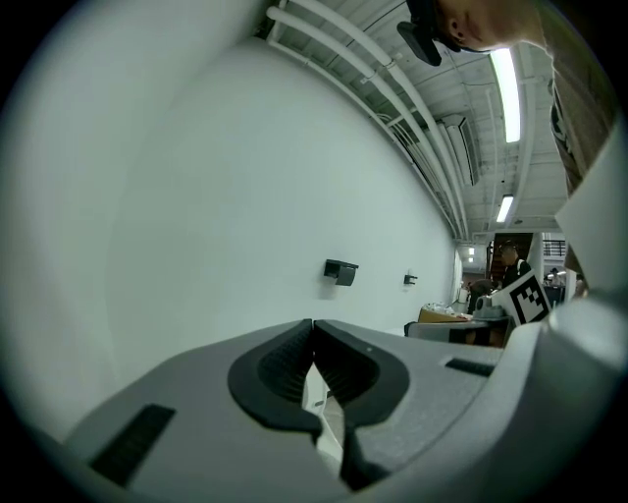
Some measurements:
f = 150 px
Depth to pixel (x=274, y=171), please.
67.1 cm from the camera.
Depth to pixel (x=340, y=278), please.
78.3 cm from the camera.
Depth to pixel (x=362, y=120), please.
107.5 cm from the camera.
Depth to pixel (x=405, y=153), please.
141.4 cm from the camera.
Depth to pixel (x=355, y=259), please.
99.7 cm from the camera.
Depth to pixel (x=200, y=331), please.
49.9 cm from the camera.
